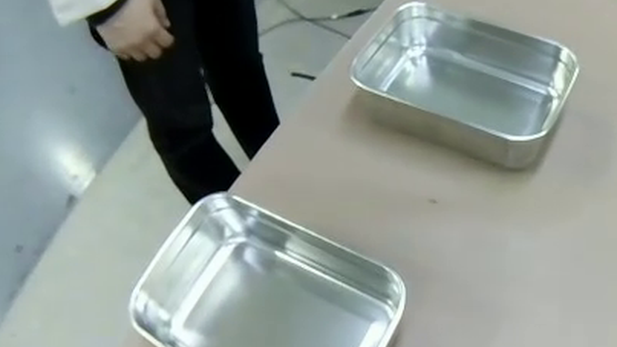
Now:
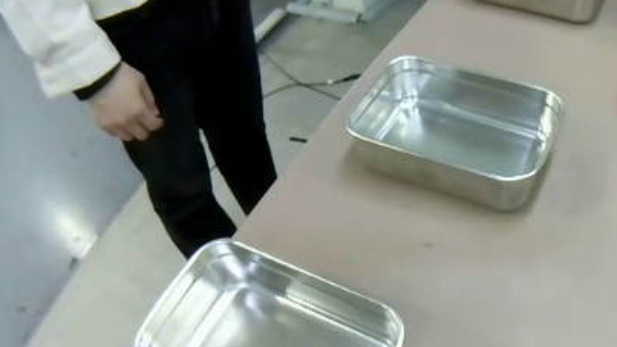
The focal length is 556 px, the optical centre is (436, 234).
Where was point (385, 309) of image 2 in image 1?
[386, 271]
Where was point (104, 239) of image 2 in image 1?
[102, 176]
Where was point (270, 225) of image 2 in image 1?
[269, 176]
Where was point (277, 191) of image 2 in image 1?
[278, 140]
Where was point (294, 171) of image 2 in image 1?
[296, 119]
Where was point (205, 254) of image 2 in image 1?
[203, 209]
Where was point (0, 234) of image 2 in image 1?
out of view
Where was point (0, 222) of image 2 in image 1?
out of view
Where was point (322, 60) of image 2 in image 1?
out of view
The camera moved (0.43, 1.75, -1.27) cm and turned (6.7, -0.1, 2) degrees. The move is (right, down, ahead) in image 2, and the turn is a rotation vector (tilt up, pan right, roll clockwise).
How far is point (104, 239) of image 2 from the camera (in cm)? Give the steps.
In image 1: (102, 176)
Lens distortion: too large to triangulate
Depth by eye ≈ 162.2 cm
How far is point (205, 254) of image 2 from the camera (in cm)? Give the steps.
In image 1: (203, 209)
Lens distortion: too large to triangulate
Depth by eye ≈ 41.7 cm
